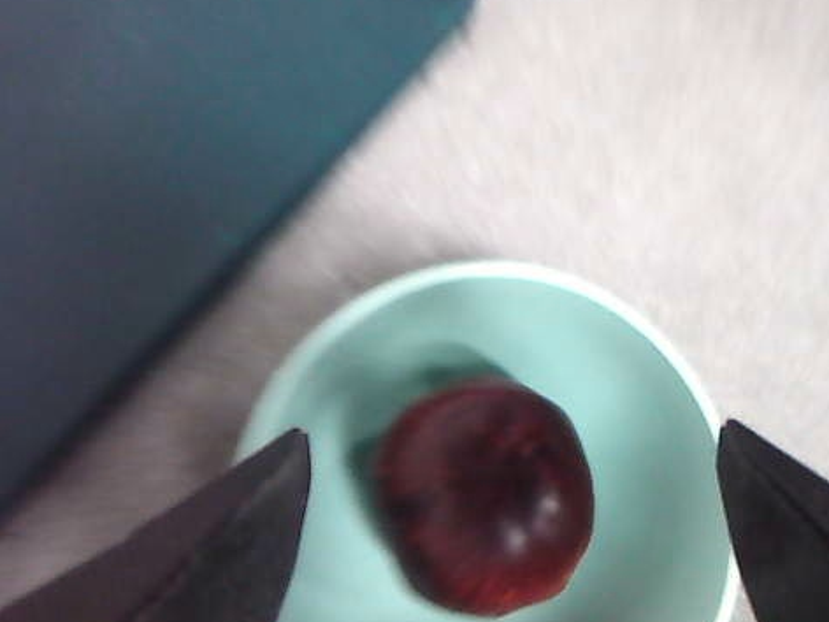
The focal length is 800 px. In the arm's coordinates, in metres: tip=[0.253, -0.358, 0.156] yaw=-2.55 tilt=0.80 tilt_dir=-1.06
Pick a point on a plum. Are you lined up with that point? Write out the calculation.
Plum: at (483, 498)
Going straight down, the gripper lands at: (497, 510)
Gap right in the image ≈ -0.003 m
Gap up in the image ≈ 0.002 m
Image right, in the arm's axes = (cos(yaw), sin(yaw)) = (cos(-2.55), sin(-2.55)) = (-0.830, -0.558)
Image up, in the arm's axes = (-sin(yaw), cos(yaw)) = (0.558, -0.830)
Move = gap right × image right + gap up × image up = -0.003 × (-0.830, -0.558) + 0.002 × (0.558, -0.830) = (0.004, 0.000) m
New position = tip + move = (0.253, -0.358) + (0.004, 0.000) = (0.257, -0.358) m
Length of the move = √(0.004² + 0.000²) = 0.004 m
Lined up (within 0.02 m)? 0.004 < 0.02, so yes
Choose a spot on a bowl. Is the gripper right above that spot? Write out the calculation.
Bowl: at (654, 415)
Going straight down, the gripper lands at: (497, 510)
Gap right in the image ≈ 0.046 m
Gap up in the image ≈ 0.028 m
Image right, in the arm's axes = (cos(yaw), sin(yaw)) = (cos(-2.55), sin(-2.55)) = (-0.830, -0.558)
Image up, in the arm's axes = (-sin(yaw), cos(yaw)) = (0.558, -0.830)
Move = gap right × image right + gap up × image up = 0.046 × (-0.830, -0.558) + 0.028 × (0.558, -0.830) = (-0.023, -0.049) m
New position = tip + move = (0.253, -0.358) + (-0.023, -0.049) = (0.230, -0.407) m
Length of the move = √((-0.023)² + (-0.049)²) = 0.054 m
Lined up (within 0.02 m)? 0.054 ≥ 0.02, so no
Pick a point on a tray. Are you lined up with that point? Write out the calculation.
Tray: at (134, 116)
Going straight down, the gripper lands at: (497, 510)
Gap right in the image ≈ -0.119 m
Gap up in the image ≈ 0.131 m
Image right, in the arm's axes = (cos(yaw), sin(yaw)) = (cos(-2.55), sin(-2.55)) = (-0.830, -0.558)
Image up, in the arm's axes = (-sin(yaw), cos(yaw)) = (0.558, -0.830)
Move = gap right × image right + gap up × image up = -0.119 × (-0.830, -0.558) + 0.131 × (0.558, -0.830) = (0.172, -0.042) m
New position = tip + move = (0.253, -0.358) + (0.172, -0.042) = (0.425, -0.400) m
Length of the move = √(0.172² + (-0.042)²) = 0.177 m
Lined up (within 0.02 m)? 0.177 ≥ 0.02, so no
